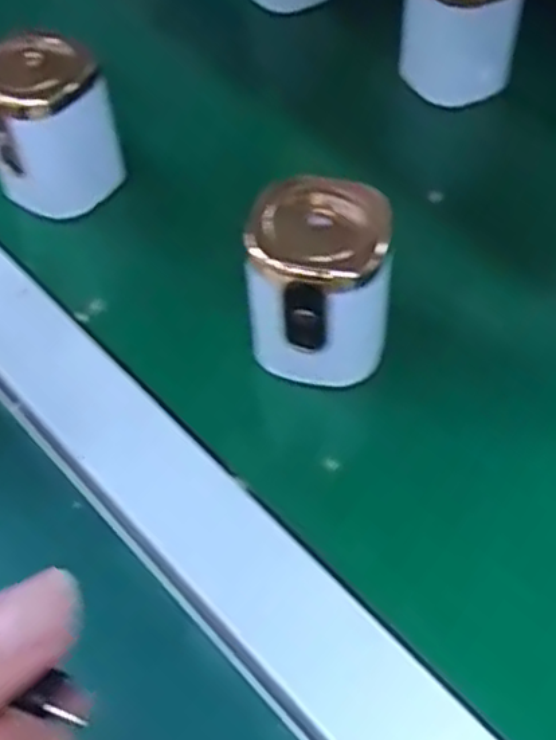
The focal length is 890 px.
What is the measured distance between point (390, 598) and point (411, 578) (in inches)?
0.58

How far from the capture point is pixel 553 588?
0.46m

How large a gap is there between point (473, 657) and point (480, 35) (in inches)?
12.90

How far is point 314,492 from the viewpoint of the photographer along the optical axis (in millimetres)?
446

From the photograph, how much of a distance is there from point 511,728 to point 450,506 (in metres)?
0.11

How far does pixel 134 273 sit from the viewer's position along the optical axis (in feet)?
1.65

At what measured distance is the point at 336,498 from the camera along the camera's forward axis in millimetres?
450

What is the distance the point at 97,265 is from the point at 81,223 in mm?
28

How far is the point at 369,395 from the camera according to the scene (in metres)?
0.46

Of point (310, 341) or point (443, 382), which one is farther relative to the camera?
point (443, 382)

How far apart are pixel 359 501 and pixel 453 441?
61mm

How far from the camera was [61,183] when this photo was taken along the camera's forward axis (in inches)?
17.46

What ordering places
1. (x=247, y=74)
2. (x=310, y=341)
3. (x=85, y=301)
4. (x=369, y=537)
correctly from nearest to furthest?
1. (x=310, y=341)
2. (x=369, y=537)
3. (x=85, y=301)
4. (x=247, y=74)

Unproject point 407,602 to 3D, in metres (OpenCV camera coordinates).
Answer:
(0.065, 0.116, 0.450)

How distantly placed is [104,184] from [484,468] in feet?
0.81

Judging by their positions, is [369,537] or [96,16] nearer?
[369,537]

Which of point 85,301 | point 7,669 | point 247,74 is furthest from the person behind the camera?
point 247,74

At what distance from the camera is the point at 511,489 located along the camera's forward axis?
0.47 metres

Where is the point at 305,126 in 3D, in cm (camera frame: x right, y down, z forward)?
(2.0, -18.1, 65.2)

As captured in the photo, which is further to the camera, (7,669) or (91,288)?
(91,288)

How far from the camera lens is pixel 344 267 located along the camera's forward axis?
0.34 meters

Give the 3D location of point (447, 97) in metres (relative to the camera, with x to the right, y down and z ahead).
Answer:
(0.097, -0.156, 0.497)

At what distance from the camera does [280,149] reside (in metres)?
0.65
